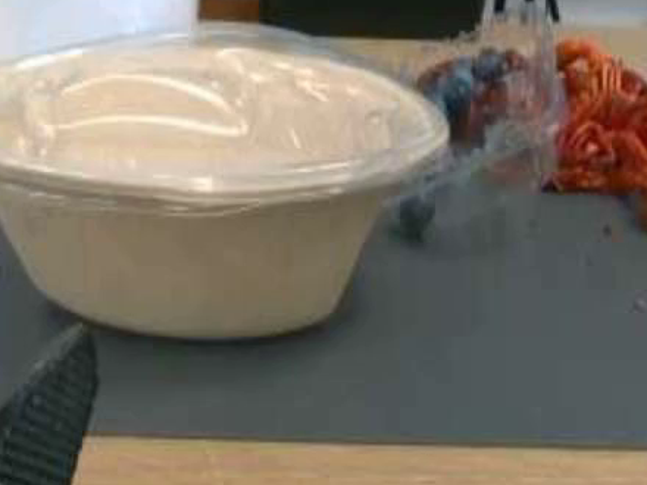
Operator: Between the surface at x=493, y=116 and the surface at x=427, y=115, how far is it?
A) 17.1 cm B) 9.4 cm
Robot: A
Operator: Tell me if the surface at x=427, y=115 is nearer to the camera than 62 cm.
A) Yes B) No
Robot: A
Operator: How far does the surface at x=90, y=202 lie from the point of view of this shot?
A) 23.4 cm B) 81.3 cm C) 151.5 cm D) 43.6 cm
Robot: A
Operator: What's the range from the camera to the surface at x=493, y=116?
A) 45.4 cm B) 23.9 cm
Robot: A
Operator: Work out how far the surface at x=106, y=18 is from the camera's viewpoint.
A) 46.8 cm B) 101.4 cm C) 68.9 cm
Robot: A
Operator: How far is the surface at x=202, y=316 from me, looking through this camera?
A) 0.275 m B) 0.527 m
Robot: A
